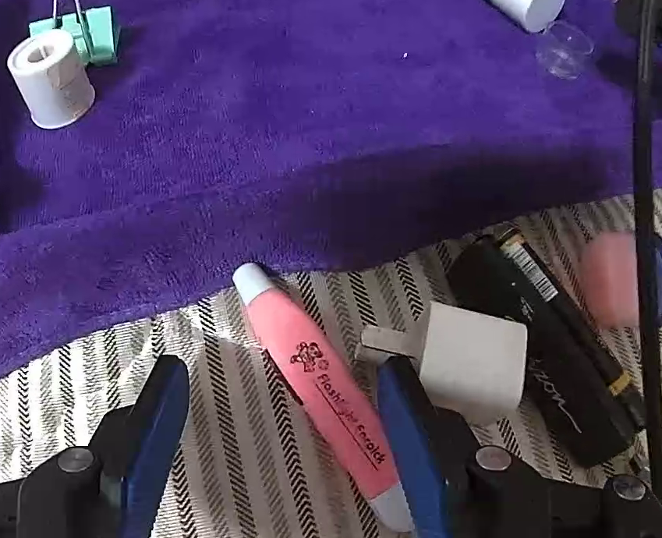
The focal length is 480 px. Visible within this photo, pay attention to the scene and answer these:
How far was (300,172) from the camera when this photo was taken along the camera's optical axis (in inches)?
4.76

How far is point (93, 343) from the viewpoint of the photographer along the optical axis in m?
0.133

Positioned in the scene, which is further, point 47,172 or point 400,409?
point 47,172

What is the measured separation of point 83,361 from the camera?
0.426 feet

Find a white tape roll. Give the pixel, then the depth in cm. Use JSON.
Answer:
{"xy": [51, 79], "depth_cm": 14.6}

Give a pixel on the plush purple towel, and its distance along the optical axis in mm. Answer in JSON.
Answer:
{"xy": [292, 110], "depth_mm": 177}

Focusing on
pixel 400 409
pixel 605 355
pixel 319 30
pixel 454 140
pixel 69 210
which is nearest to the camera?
pixel 400 409

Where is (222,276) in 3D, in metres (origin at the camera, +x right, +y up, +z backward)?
(-0.031, -0.002, -0.137)

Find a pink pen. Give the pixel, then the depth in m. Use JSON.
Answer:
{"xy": [320, 387], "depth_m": 0.123}

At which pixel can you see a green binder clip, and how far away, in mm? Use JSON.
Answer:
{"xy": [93, 32], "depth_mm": 175}

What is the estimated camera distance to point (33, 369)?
0.416 feet

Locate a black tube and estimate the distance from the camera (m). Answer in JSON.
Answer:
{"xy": [564, 359], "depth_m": 0.126}

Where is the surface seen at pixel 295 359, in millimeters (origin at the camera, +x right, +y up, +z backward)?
(-9, -24, -126)

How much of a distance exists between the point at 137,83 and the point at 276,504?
16.9 cm

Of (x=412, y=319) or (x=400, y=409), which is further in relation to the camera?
(x=412, y=319)

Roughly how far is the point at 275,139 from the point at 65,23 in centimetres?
11.6

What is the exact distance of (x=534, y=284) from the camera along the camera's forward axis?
13.5 cm

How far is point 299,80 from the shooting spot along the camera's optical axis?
185 mm

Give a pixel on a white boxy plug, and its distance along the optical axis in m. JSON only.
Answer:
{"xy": [475, 363], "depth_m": 0.115}

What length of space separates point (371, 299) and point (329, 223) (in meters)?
0.032

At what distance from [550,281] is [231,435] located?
0.339ft

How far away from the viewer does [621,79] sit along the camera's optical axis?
209 mm

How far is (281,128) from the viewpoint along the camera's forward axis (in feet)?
0.565
